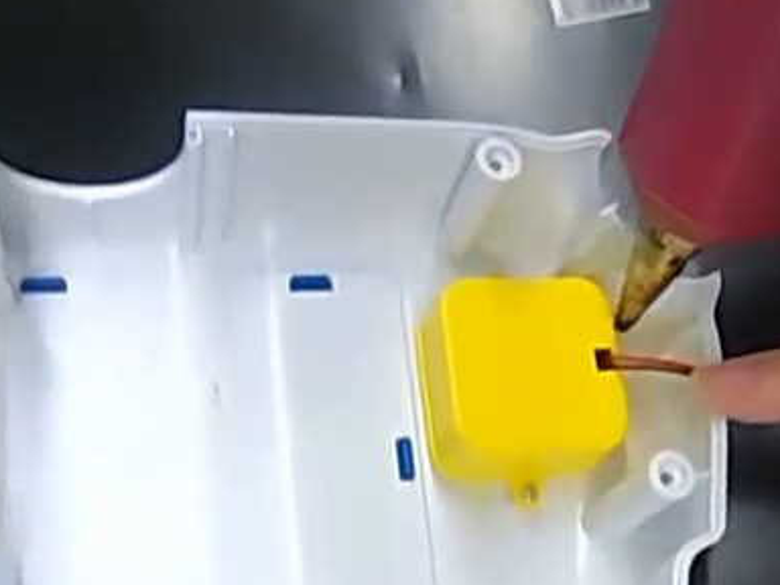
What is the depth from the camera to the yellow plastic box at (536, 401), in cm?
23.4
